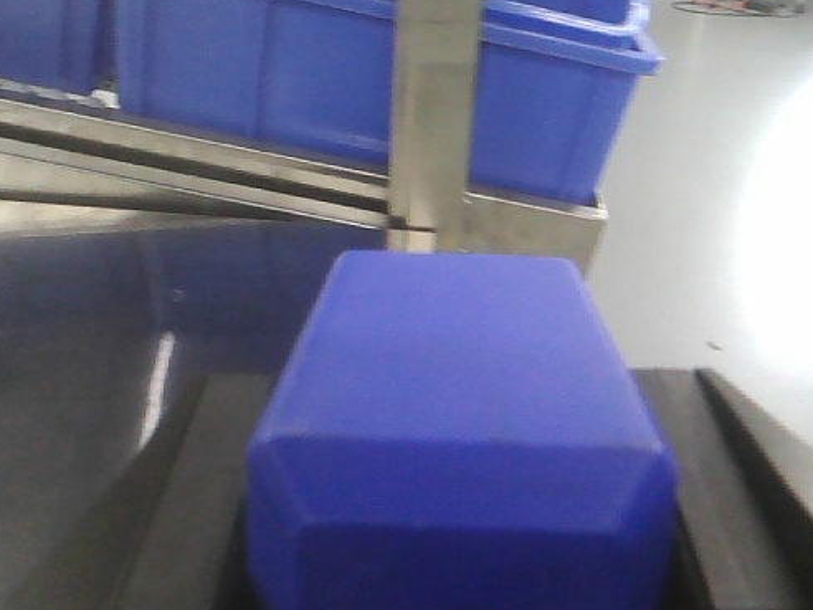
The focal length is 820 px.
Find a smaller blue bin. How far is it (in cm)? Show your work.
Location: (463, 467)
Opposite edges: (253, 439), (663, 439)
Size in the image = 663 - 253 = 410 px
Actual size ≈ 3.8 cm
Distance from the camera = focal length × actual size / size in the image = 820 × 3.8 / 410 = 7.6 cm
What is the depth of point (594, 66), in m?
0.698
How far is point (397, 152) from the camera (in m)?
0.665
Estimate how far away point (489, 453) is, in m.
0.075
